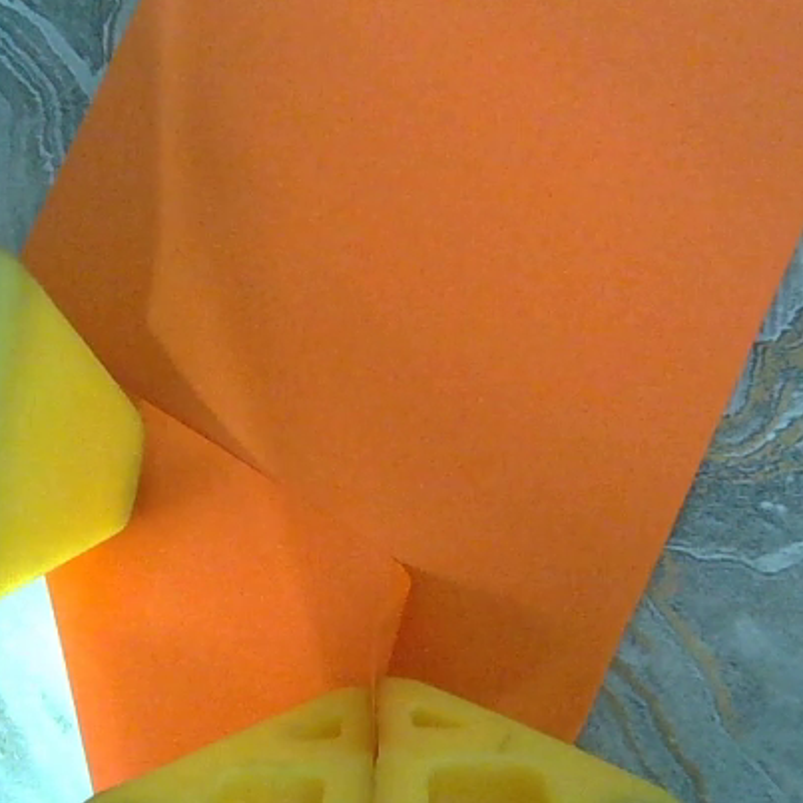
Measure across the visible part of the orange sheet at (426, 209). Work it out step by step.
True size ≈ 9.7 cm
Edges: (110, 69), (745, 351)
Size in the image = √((745 − 110)² + (351 − 69)²) = 695 px
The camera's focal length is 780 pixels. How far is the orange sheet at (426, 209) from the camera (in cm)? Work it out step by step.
Distance from the camera = focal length × true size / size in the image = 780 × 9.7 / 695 = 10.9 cm
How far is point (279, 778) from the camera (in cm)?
7.1
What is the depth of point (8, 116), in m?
0.120
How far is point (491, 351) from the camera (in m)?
0.098
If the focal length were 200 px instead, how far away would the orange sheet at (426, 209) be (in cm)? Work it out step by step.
Distance from the camera = focal length × true size / size in the image = 200 × 9.7 / 695 = 2.8 cm
